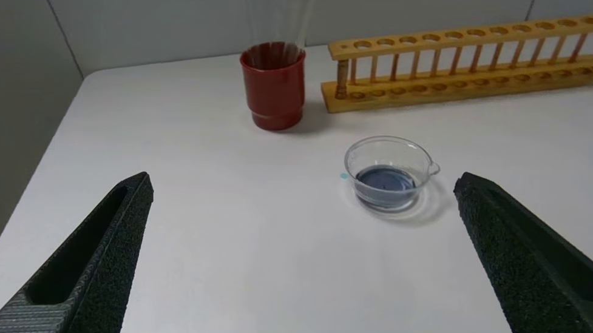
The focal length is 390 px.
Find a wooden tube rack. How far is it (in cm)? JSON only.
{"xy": [513, 75], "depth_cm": 55.0}
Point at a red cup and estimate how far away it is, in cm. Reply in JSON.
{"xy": [273, 76], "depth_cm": 46.4}
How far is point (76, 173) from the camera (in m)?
0.49
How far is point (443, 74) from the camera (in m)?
0.57
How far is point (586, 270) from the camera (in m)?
0.08
